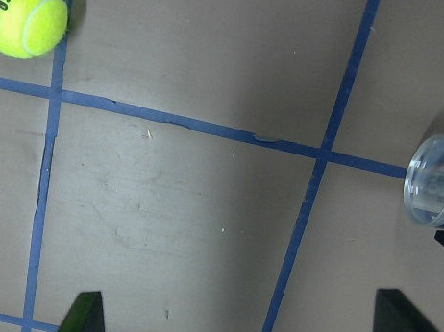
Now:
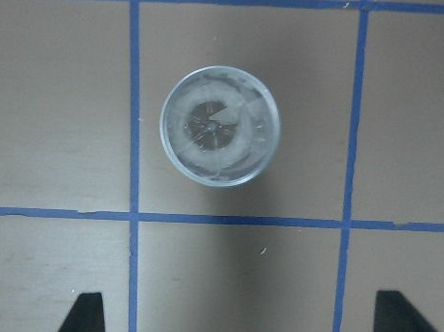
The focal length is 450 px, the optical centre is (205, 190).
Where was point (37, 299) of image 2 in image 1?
[177, 233]
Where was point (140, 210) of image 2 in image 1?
[334, 149]
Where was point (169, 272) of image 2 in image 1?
[345, 230]
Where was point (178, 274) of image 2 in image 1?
[354, 235]
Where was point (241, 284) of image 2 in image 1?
[425, 259]
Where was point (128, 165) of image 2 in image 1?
[335, 88]
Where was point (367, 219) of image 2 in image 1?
out of view
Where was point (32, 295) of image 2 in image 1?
[172, 226]
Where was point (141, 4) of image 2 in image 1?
out of view
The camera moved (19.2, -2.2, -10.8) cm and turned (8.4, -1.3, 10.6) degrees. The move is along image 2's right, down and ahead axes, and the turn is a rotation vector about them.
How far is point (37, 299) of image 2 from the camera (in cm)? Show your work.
Same point in image 1: (177, 233)
Lens distortion: small
Corrected for the turn = (177, 233) rotated by (-8.4, 1.3, -10.6) degrees = (201, 304)
Disparity in x = 201 − 37 = 164 px
Pixels from centre = 201 − 205 = -4 px
Depth = (focal length × move right − pixels from centre × move ahead) / disparity = (450 × 19.2 − (-4) × (-10.8)) / 164 = (8640 − 43.2) / 164 = 8596.8 / 164 = 52.4 cm
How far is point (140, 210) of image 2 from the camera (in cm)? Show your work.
Same point in image 1: (334, 149)
Lens distortion: small
Corrected for the turn = (334, 149) rotated by (-8.4, 1.3, -10.6) degrees = (341, 191)
Disparity in x = 341 − 140 = 201 px
Pixels from centre = 341 − 205 = 136 px
Depth = (focal length × move right − pixels from centre × move ahead) / disparity = (450 × 19.2 − 136 × (-10.8)) / 201 = (8640 − (-1468.8)) / 201 = 10108.8 / 201 = 50.3 cm
